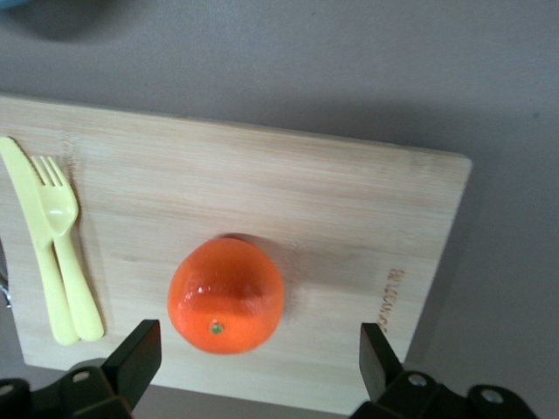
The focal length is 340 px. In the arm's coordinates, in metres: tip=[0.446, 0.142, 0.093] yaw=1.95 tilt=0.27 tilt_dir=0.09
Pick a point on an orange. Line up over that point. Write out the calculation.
Orange: pixel (225, 290)
Going straight down, the gripper lands at: (271, 288)
Gap right in the image ≈ -0.026 m
Gap up in the image ≈ 0.006 m
Image right, in the arm's axes = (cos(yaw), sin(yaw)) = (cos(1.95), sin(1.95)) = (-0.370, 0.929)
Image up, in the arm's axes = (-sin(yaw), cos(yaw)) = (-0.929, -0.370)
Move = gap right × image right + gap up × image up = -0.026 × (-0.370, 0.929) + 0.006 × (-0.929, -0.370) = (0.004, -0.026) m
Target = tip + move = (0.446, 0.142) + (0.004, -0.026) = (0.450, 0.116) m
Length of the move = √(0.004² + (-0.026)²) = 0.026 m
Lined up already (within 0.02 m)? 0.026 ≥ 0.02, so no
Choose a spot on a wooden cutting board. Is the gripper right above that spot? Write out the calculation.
Wooden cutting board: pixel (352, 216)
Going straight down, the gripper lands at: (271, 288)
Gap right in the image ≈ 0.052 m
Gap up in the image ≈ 0.034 m
Image right, in the arm's axes = (cos(yaw), sin(yaw)) = (cos(1.95), sin(1.95)) = (-0.370, 0.929)
Image up, in the arm's axes = (-sin(yaw), cos(yaw)) = (-0.929, -0.370)
Move = gap right × image right + gap up × image up = 0.052 × (-0.370, 0.929) + 0.034 × (-0.929, -0.370) = (-0.051, 0.036) m
Target = tip + move = (0.446, 0.142) + (-0.051, 0.036) = (0.395, 0.178) m
Length of the move = √((-0.051)² + 0.036²) = 0.062 m
Lined up (within 0.02 m)? 0.062 ≥ 0.02, so no
